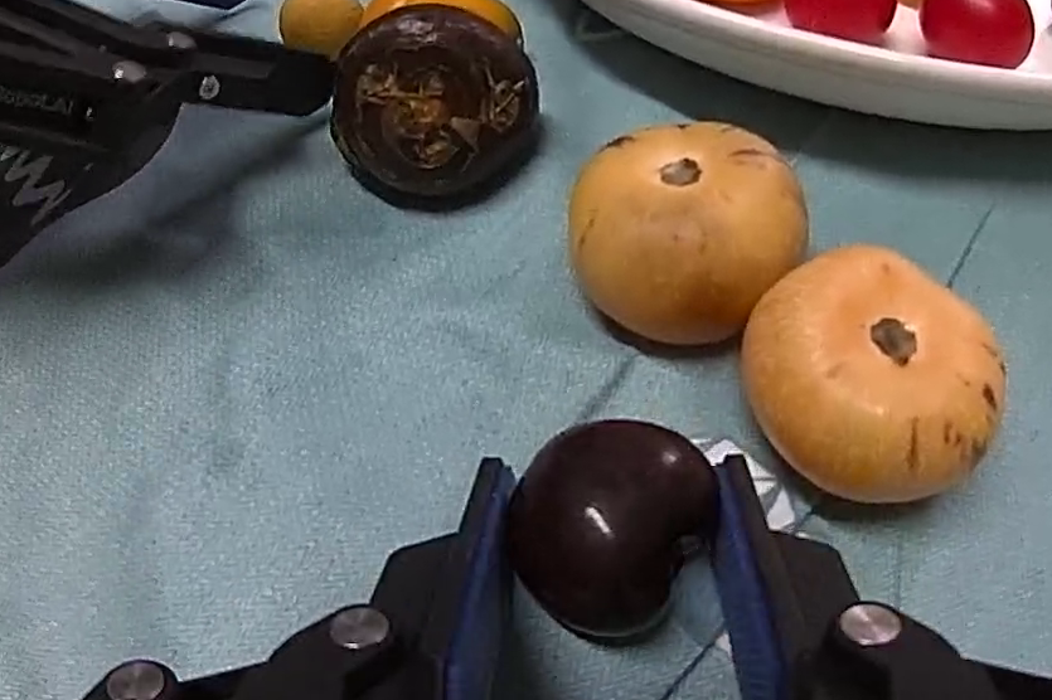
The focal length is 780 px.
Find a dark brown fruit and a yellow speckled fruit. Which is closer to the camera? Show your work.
Dark brown fruit: pixel (435, 96), depth ~ 15.8 cm
Yellow speckled fruit: pixel (315, 16), depth ~ 20.3 cm
Compare the depths: 15.8 < 20.3
Closer: dark brown fruit
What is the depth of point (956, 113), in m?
0.161
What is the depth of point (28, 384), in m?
0.137
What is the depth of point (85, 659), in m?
0.101
